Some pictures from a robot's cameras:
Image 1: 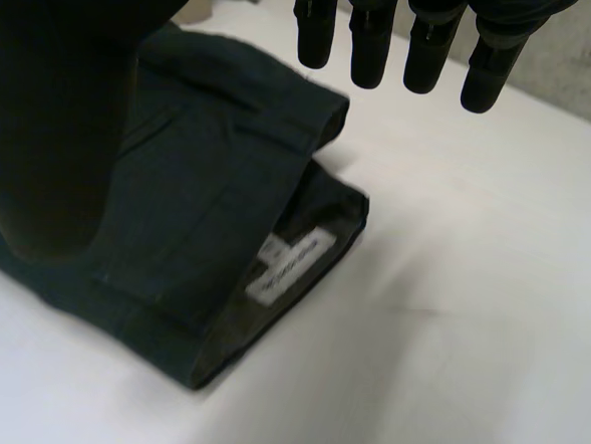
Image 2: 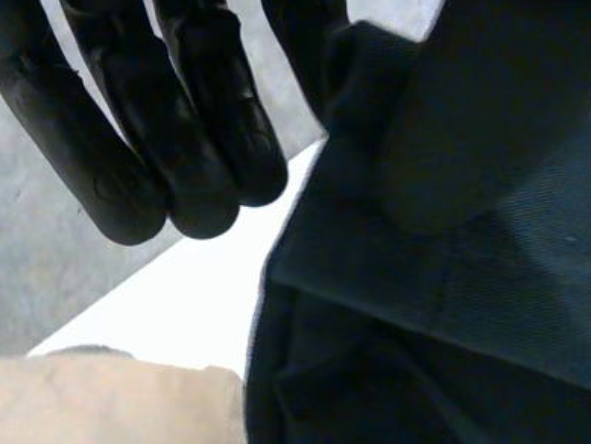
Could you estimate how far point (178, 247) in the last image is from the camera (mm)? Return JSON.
{"estimate_mm": 667}
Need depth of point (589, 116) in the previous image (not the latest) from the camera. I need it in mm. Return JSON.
{"estimate_mm": 557}
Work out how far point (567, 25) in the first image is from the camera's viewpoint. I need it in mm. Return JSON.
{"estimate_mm": 529}
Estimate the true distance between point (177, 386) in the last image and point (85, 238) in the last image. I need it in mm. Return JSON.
{"estimate_mm": 302}
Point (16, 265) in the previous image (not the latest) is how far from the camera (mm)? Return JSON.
{"estimate_mm": 203}
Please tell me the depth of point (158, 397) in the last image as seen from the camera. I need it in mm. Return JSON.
{"estimate_mm": 382}
